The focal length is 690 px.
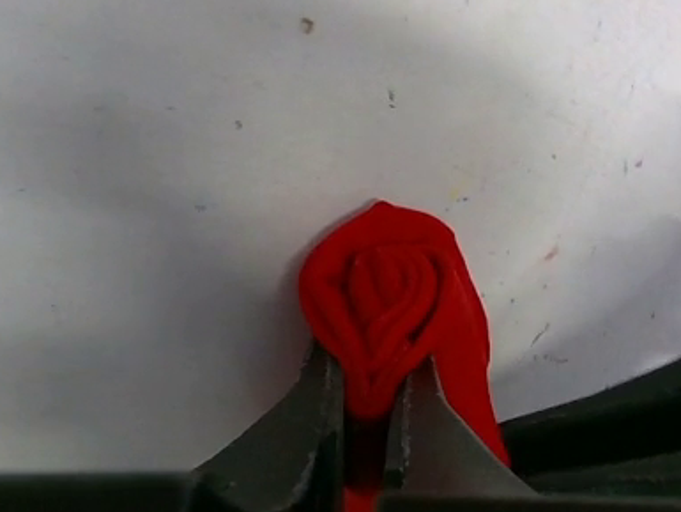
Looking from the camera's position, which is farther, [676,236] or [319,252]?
[676,236]

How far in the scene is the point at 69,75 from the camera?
116mm

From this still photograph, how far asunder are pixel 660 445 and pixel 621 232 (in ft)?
0.234

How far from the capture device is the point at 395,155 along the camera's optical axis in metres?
0.156

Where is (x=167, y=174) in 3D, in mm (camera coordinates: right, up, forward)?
(-31, 15, 131)

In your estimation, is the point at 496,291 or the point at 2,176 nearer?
the point at 2,176

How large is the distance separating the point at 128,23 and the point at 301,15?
32mm

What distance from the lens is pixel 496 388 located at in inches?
8.20

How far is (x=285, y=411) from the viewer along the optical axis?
0.102m

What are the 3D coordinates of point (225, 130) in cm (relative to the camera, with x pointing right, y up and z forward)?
(-2.1, 2.4, 13.4)

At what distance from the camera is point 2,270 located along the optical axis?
0.122m

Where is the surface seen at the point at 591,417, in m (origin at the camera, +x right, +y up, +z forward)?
(0.065, -0.042, 0.172)

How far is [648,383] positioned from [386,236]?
8.2cm

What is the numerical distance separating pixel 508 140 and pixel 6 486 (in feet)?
0.510

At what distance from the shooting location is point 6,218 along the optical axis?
4.69 inches

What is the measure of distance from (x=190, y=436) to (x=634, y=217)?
0.150 meters

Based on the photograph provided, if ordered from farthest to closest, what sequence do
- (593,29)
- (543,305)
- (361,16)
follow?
1. (543,305)
2. (593,29)
3. (361,16)

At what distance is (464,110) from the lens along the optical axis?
16.2cm

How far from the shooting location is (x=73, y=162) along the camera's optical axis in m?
0.122

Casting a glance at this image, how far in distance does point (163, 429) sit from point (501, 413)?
110 mm

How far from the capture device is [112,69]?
11.9 cm

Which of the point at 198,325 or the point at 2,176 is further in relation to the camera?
the point at 198,325

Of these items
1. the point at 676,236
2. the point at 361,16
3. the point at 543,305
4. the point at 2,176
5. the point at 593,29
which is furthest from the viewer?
the point at 676,236
